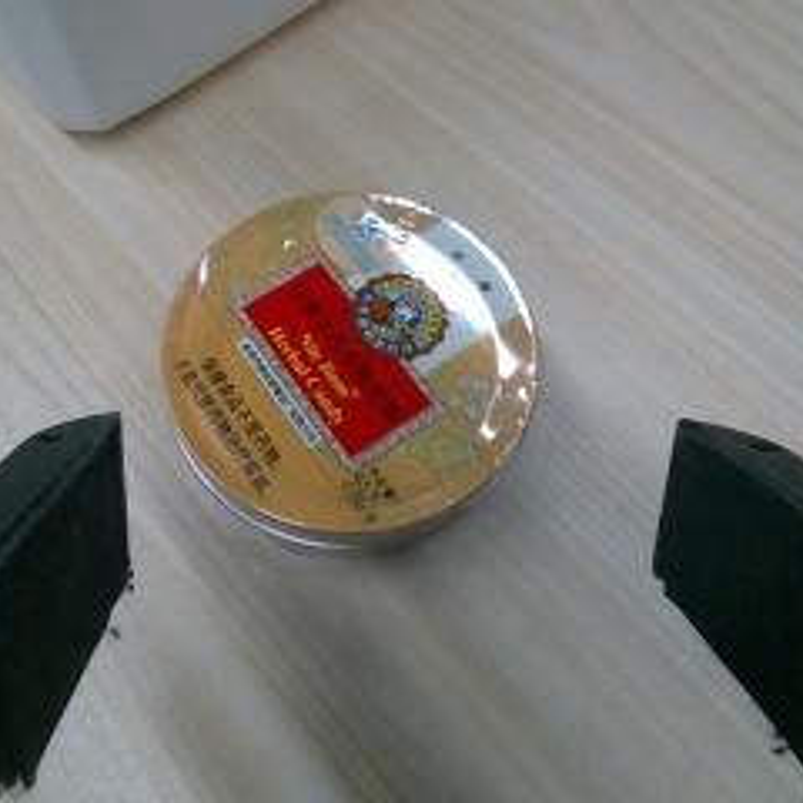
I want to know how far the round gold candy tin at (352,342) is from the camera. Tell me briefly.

From the lens, the round gold candy tin at (352,342) is about 13.7 cm away.

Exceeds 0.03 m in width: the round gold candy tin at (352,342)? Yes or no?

Yes.

